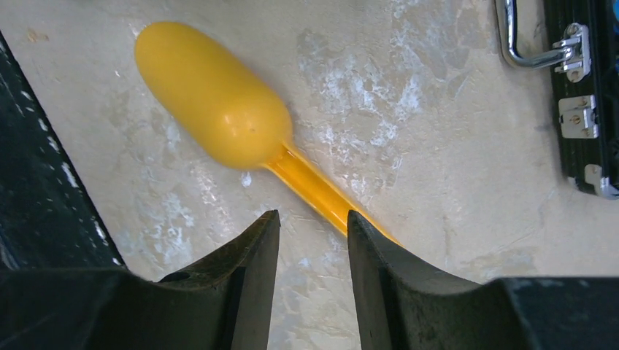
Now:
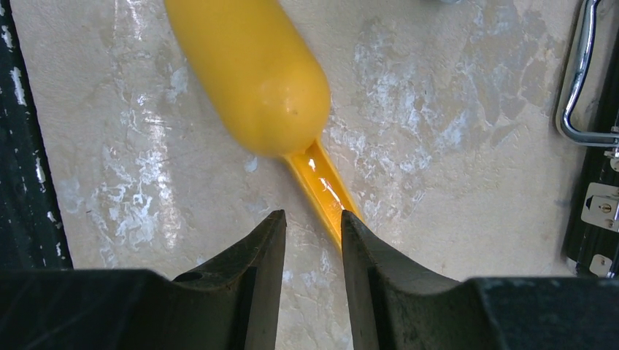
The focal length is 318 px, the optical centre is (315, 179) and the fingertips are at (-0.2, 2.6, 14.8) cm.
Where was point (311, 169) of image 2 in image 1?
[293, 169]
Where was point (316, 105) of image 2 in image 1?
[271, 117]
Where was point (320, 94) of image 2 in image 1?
[272, 108]
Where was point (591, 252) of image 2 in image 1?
[582, 164]
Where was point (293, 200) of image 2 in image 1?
[289, 198]
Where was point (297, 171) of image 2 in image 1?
[279, 174]
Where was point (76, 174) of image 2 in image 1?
[124, 226]
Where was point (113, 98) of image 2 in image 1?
[132, 162]
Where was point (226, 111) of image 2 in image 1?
[206, 146]
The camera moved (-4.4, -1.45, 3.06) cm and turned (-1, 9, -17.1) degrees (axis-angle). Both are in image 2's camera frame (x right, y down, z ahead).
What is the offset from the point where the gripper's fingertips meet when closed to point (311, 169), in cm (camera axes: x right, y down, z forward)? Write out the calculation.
Same point in image 1: (293, 169)
Lens distortion: small
Without the rotation = (293, 169) rotated by (1, -9, 17.1) degrees = (247, 150)
Shift in x = 247 − 311 = -64 px
Pixels from centre = 247 − 315 = -68 px
Depth = (focal length × move right − pixels from centre × move ahead) ÷ shift = (318 × (-4.4) − (-68) × 3.06) ÷ (-64) = (-1399.2 − (-208.08)) ÷ (-64) = -1191.12 ÷ (-64) = 18.6 cm
Right of the camera = (x − centre x) × depth ÷ focal length = (311 − 315) × 18.6 ÷ 318 = -0.2 cm
Down from the camera = (y − centre y) × depth ÷ focal length = (169 − 179) × 18.6 ÷ 318 = -0.6 cm
Offset = (right, down, depth) − fingertips = (-0.2, -0.6, 18.6) − (-0.2, 2.6, 14.8) = (0.0, -3.2, 3.8) cm
Would the fingertips close on that exact spot? no
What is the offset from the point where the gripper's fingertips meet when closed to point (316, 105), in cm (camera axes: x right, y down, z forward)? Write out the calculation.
Same point in image 1: (271, 117)
Lens distortion: small
Without the rotation = (271, 117) rotated by (1, -9, 17.1) degrees = (241, 91)
Shift in x = 241 − 316 = -75 px
Pixels from centre = 241 − 315 = -74 px
Depth = (focal length × move right − pixels from centre × move ahead) ÷ shift = (318 × (-4.4) − (-74) × 3.06) ÷ (-75) = (-1399.2 − (-226.44)) ÷ (-75) = -1172.76 ÷ (-75) = 15.6 cm
Right of the camera = (x − centre x) × depth ÷ focal length = (316 − 315) × 15.6 ÷ 318 = 0.0 cm
Down from the camera = (y − centre y) × depth ÷ focal length = (105 − 179) × 15.6 ÷ 318 = -3.6 cm
Offset = (right, down, depth) − fingertips = (0.0, -3.6, 15.6) − (-0.2, 2.6, 14.8) = (0.2, -6.2, 0.8) cm
Would the fingertips close on that exact spot? no
